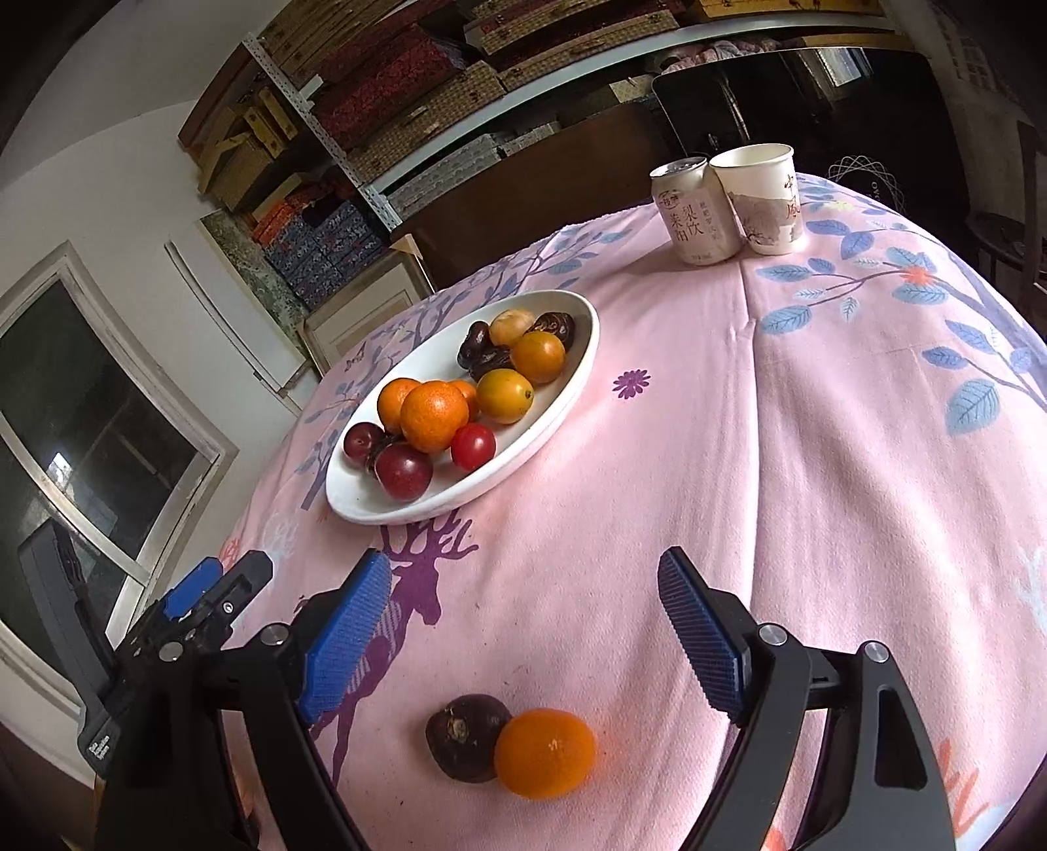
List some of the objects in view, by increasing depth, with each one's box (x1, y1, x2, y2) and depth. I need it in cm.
orange fruit: [494, 708, 596, 800], 10.4 cm
dark purple fruit: [425, 694, 512, 784], 13.1 cm
white paper cup: [710, 143, 804, 255], 21.0 cm
orange fruit: [399, 381, 470, 454], 24.1 cm
red cherry tomato: [450, 423, 497, 473], 24.4 cm
dark purple fruit: [374, 442, 433, 502], 25.1 cm
orange fruit: [476, 369, 534, 424], 25.5 cm
beverage can: [650, 157, 744, 266], 26.3 cm
orange fruit: [510, 331, 566, 385], 26.8 cm
orange fruit: [377, 378, 419, 435], 28.7 cm
dark purple fruit: [529, 312, 576, 350], 29.9 cm
white oval plate: [326, 290, 599, 525], 30.1 cm
dark purple fruit: [343, 422, 385, 469], 31.6 cm
dark purple fruit: [469, 346, 512, 382], 31.7 cm
yellow fruit: [489, 308, 535, 346], 32.3 cm
dark purple fruit: [457, 321, 491, 370], 34.1 cm

